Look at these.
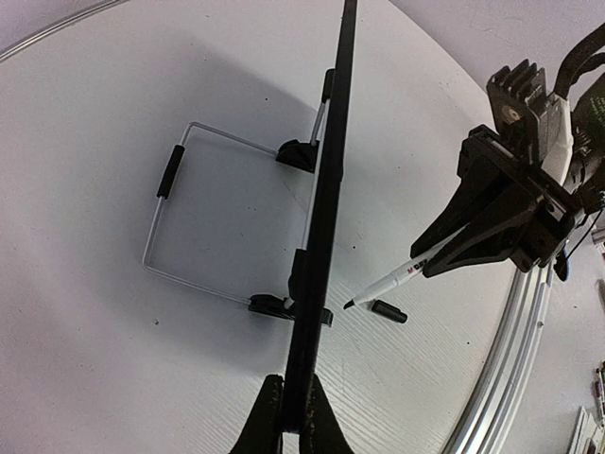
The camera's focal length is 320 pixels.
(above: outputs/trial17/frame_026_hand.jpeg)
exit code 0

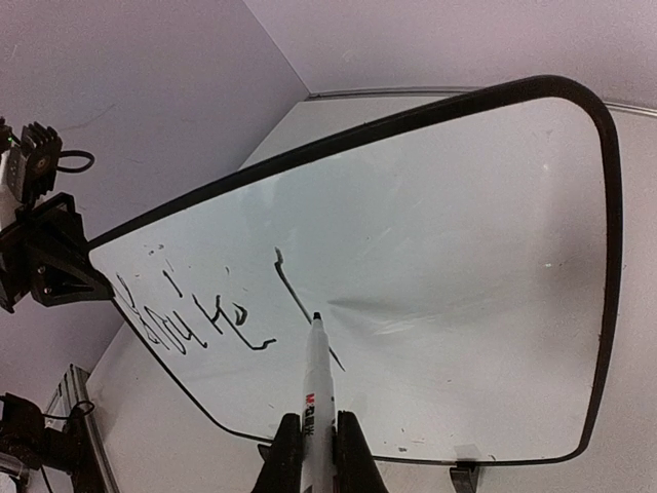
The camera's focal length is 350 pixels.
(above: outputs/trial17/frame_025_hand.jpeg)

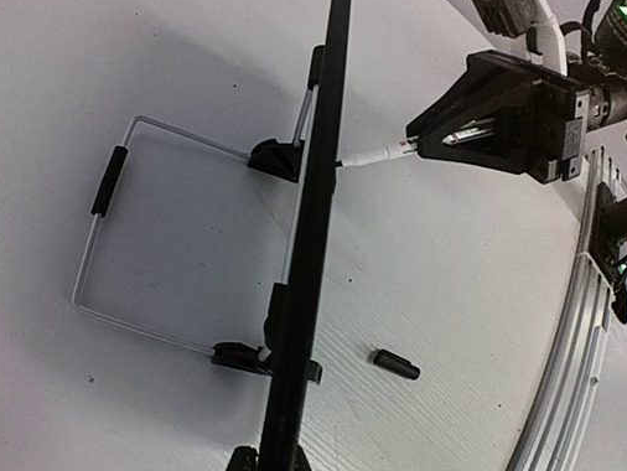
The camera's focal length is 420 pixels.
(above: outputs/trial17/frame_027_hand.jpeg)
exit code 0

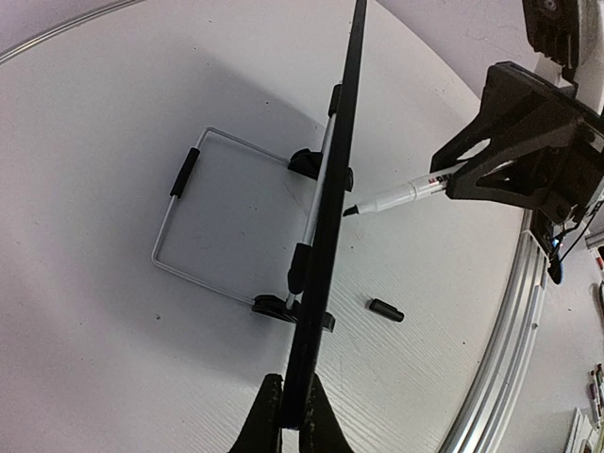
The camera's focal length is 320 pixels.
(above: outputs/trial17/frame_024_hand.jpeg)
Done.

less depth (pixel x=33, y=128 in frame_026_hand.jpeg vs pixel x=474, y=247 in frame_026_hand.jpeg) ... pixel x=474, y=247 in frame_026_hand.jpeg
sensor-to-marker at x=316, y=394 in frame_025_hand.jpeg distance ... 10 centimeters
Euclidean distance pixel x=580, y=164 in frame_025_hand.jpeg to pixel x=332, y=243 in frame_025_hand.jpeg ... 9 centimeters
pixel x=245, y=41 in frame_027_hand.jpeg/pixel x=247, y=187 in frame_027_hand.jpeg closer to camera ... pixel x=247, y=187 in frame_027_hand.jpeg
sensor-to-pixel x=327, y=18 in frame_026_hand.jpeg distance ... 48 centimeters
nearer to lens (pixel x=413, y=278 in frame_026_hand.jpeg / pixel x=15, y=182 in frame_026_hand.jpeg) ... pixel x=15, y=182 in frame_026_hand.jpeg
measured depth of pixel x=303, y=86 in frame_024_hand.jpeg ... 41 centimeters
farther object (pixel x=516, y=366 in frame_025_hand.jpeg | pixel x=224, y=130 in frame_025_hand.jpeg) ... pixel x=224, y=130 in frame_025_hand.jpeg
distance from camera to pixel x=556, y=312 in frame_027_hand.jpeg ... 46 centimeters
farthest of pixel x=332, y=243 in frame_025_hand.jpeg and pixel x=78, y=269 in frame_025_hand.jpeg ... pixel x=78, y=269 in frame_025_hand.jpeg
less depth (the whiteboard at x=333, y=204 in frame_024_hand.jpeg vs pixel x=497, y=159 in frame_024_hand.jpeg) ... the whiteboard at x=333, y=204 in frame_024_hand.jpeg
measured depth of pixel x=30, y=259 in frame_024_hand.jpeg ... 21 centimeters
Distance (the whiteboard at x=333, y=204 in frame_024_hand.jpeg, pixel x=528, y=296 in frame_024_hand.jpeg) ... 54 centimeters
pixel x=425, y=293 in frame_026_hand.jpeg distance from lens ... 35 centimeters
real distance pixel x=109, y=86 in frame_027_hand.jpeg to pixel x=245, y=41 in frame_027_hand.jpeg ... 15 centimeters
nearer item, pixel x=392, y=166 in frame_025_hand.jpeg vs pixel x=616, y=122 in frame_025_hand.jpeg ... pixel x=392, y=166 in frame_025_hand.jpeg
